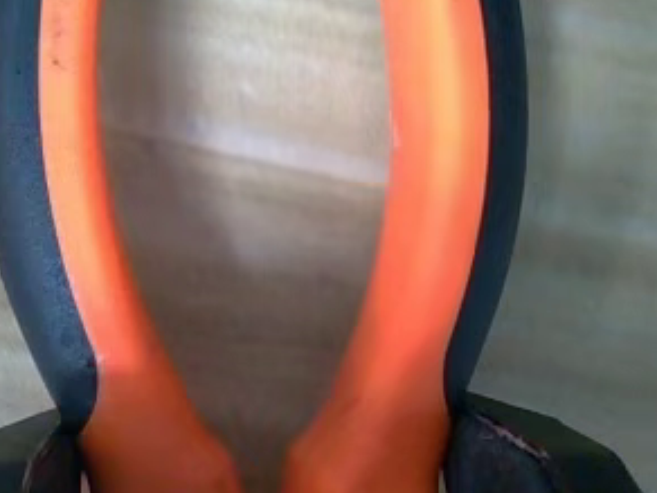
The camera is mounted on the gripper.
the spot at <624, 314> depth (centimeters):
11.8
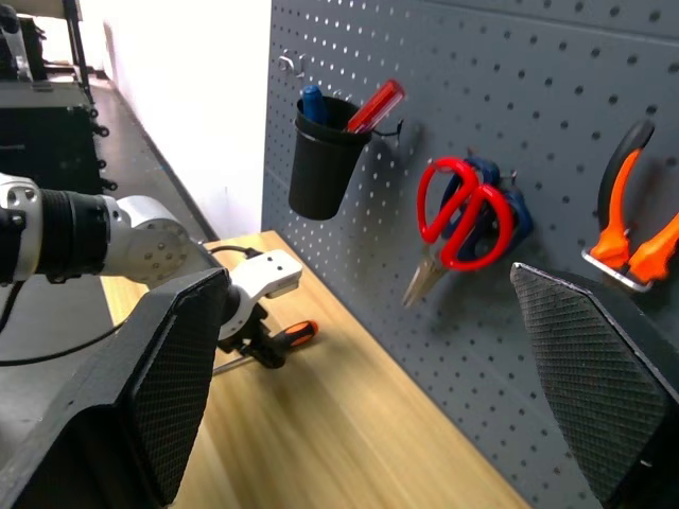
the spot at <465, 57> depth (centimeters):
36.6
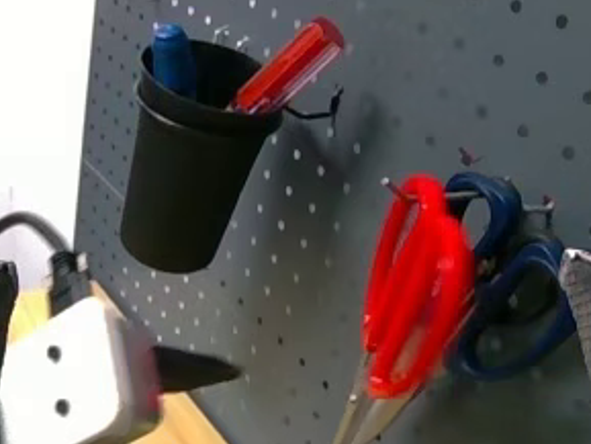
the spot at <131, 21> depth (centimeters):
66.1
